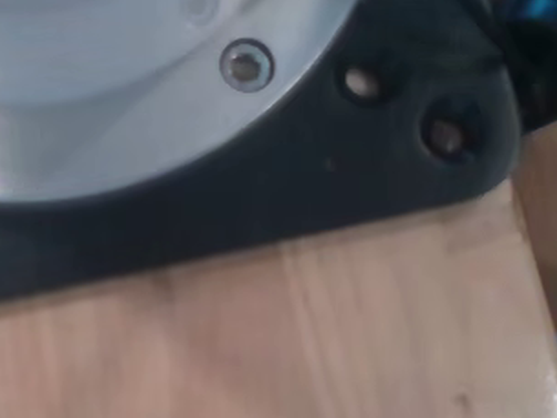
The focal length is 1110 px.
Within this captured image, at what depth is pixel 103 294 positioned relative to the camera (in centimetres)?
18.4

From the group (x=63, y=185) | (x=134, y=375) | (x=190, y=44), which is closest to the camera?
(x=190, y=44)

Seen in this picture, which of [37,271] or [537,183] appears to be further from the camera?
[537,183]

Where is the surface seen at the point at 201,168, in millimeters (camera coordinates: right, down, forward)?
(-12, -6, 170)

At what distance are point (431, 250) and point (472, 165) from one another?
0.64 inches

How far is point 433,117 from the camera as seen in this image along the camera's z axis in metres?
0.192

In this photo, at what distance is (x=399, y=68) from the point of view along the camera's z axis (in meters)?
0.190

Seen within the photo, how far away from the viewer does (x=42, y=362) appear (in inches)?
7.11

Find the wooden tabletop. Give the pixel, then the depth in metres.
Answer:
(262, 402), 0.185 metres

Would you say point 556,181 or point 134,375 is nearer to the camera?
point 134,375

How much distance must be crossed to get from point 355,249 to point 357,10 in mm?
41

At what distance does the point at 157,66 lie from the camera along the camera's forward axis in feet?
0.436

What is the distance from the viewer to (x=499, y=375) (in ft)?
0.627

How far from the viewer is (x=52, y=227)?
0.546 feet

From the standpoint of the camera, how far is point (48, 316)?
0.596 ft

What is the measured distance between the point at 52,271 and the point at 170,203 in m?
0.025

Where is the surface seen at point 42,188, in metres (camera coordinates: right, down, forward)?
(-0.034, -0.003, 0.162)

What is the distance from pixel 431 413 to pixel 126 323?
0.053m
